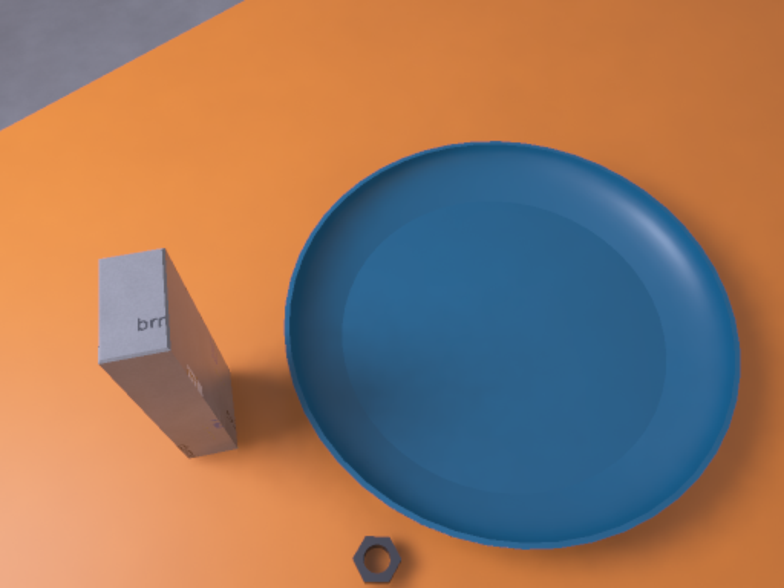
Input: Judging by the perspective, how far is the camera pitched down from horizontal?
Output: 61°.
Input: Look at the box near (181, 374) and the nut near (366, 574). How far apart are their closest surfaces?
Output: 7 cm.
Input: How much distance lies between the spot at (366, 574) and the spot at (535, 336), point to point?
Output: 12 cm.
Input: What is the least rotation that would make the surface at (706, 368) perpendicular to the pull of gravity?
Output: 37°.
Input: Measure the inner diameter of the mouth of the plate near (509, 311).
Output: 19 cm.
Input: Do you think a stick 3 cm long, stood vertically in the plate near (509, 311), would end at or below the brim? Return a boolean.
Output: False
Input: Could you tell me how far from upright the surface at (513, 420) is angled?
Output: 90°.
